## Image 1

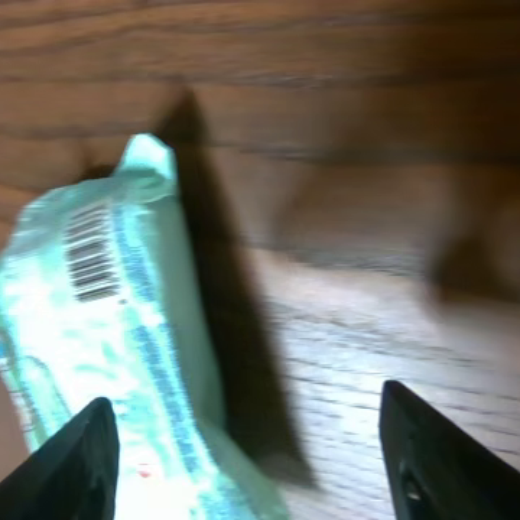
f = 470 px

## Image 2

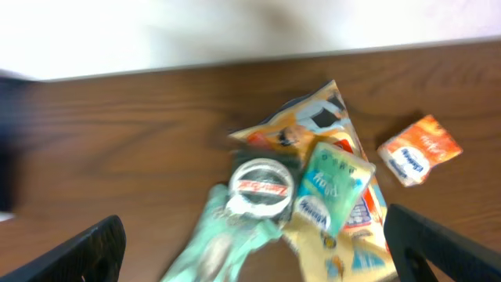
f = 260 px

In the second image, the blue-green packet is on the right.
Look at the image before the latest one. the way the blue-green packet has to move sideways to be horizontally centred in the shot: right.
